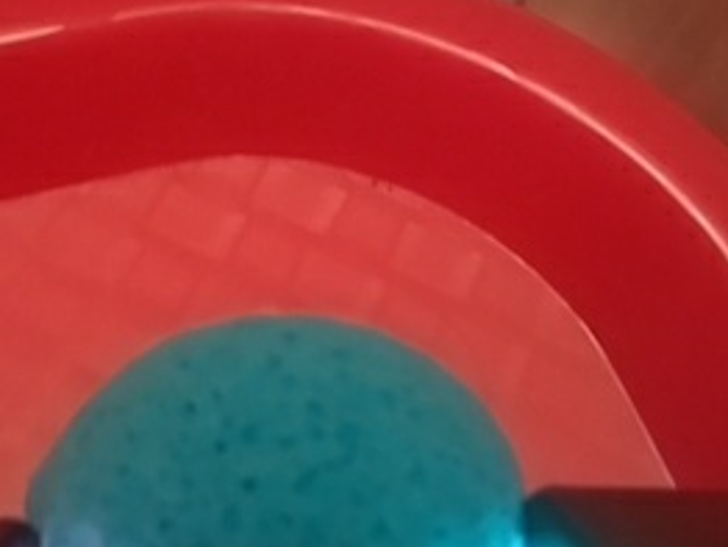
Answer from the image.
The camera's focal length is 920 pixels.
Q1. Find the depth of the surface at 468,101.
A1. around 0.100 meters

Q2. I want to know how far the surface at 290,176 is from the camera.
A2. around 0.106 meters

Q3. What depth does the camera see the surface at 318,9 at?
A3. around 0.097 meters

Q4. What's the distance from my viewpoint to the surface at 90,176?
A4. around 0.100 meters

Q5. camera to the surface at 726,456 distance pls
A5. around 0.095 meters

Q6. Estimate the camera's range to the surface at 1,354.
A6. around 0.090 meters

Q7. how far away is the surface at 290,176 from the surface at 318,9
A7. around 0.019 meters

